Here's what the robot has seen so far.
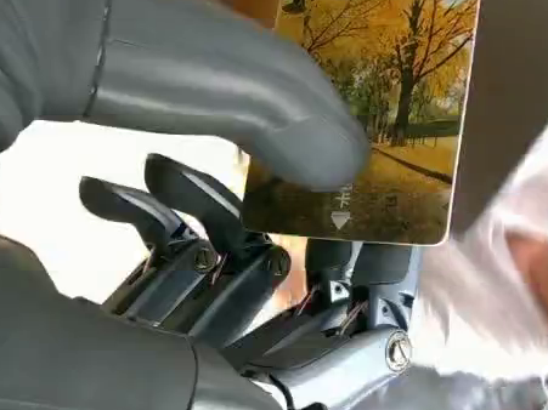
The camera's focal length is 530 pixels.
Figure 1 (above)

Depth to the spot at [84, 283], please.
46.8cm
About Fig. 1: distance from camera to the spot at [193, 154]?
47.7cm
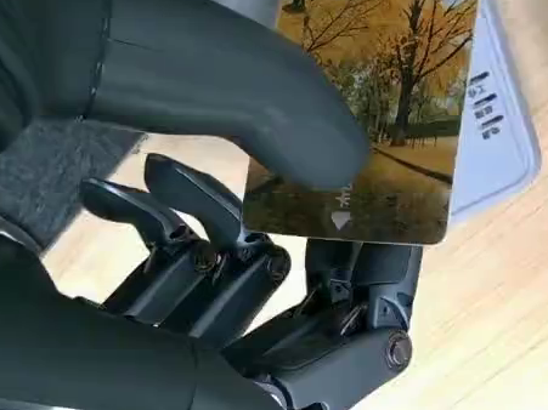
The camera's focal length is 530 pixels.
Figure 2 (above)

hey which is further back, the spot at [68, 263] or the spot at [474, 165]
The spot at [68, 263]
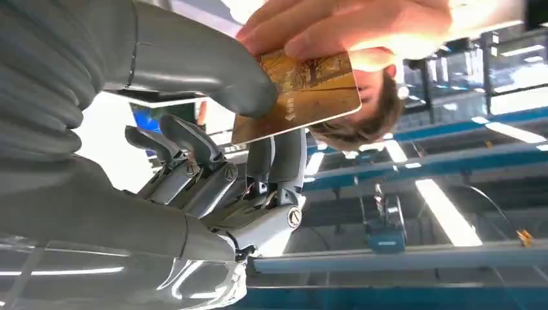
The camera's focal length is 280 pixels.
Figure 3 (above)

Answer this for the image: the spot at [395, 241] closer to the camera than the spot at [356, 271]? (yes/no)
Yes
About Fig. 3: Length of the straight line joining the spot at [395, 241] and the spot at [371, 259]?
31.9cm
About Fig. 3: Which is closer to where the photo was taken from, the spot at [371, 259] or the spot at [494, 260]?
The spot at [494, 260]
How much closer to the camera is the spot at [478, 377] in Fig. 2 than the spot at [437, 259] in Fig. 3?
165.1cm
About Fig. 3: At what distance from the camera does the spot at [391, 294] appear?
179.8cm
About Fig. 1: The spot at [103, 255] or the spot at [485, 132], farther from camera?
The spot at [103, 255]
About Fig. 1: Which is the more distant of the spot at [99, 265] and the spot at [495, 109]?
The spot at [99, 265]
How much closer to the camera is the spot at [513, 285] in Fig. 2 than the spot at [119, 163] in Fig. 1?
18.9cm
